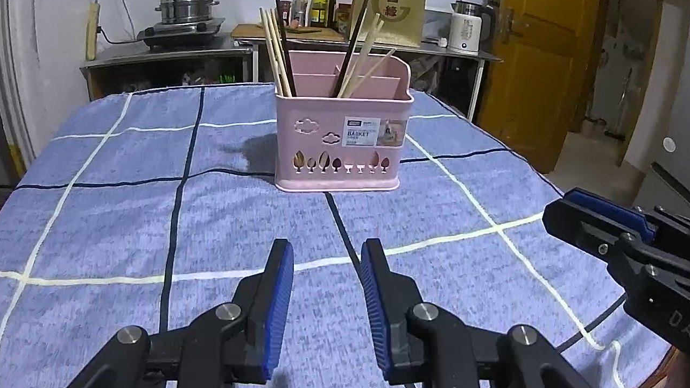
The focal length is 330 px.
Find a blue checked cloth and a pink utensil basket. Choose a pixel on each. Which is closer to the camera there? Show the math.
Blue checked cloth: at (69, 266), depth ≈ 22.5 cm
Pink utensil basket: at (335, 144), depth ≈ 35.2 cm
Comparison: 22.5 < 35.2
Answer: blue checked cloth
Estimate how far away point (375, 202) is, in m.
0.358
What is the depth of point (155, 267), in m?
0.247
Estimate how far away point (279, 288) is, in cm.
9.2
